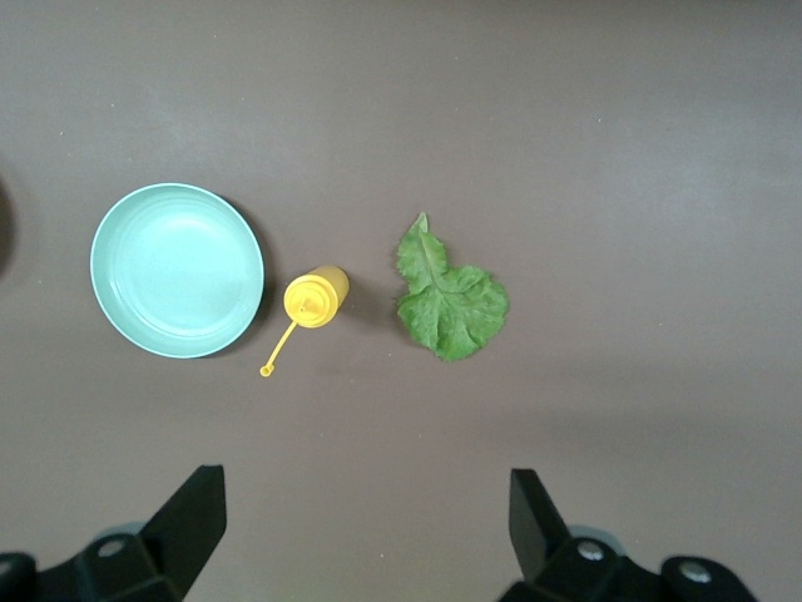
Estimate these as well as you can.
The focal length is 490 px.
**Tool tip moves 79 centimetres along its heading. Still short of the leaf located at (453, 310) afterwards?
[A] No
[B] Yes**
[A]

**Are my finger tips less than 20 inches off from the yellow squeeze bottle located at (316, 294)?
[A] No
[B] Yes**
[B]

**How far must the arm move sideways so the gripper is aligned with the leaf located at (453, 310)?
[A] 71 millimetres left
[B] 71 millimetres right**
[B]

